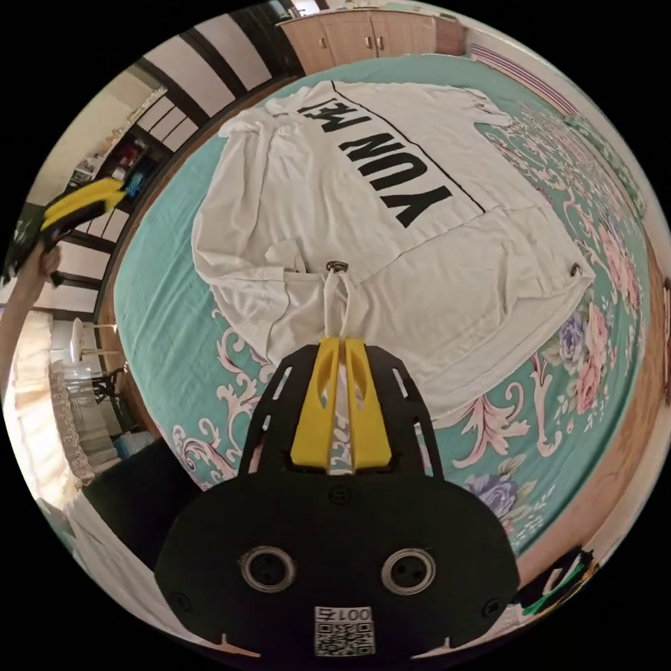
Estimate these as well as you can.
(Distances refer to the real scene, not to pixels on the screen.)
The estimated distance from the point at (226, 212) to the point at (460, 310) is 30.4cm.
Of the point at (493, 234) and the point at (226, 212), the more remote from the camera is the point at (226, 212).
From the viewpoint of this photo, the point at (189, 348) is 24.0cm away.
Of the point at (165, 384) and the point at (460, 310), the one in front from the camera's view is the point at (460, 310).
Along the camera's viewing axis, the point at (378, 272) is 19.5cm out.
The point at (411, 414) appears at a camera distance of 7.2cm.
